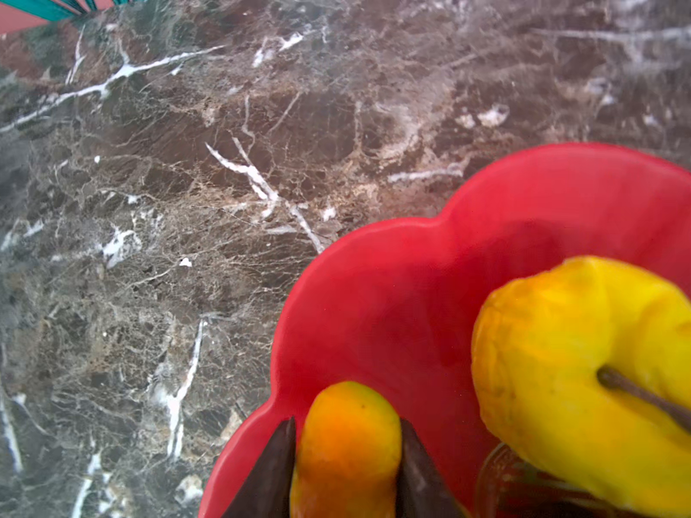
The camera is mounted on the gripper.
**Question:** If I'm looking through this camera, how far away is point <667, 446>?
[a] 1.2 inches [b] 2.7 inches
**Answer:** [b]

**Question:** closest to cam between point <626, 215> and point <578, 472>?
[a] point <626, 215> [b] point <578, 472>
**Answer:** [b]

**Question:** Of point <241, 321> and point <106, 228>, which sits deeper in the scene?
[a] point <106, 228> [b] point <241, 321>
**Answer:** [a]

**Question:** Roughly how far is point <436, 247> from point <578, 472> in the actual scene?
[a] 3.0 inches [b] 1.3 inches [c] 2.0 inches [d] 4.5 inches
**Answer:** [a]

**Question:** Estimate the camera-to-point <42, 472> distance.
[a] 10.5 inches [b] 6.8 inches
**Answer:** [b]

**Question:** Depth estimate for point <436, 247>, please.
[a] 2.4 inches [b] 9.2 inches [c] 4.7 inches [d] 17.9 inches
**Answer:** [c]

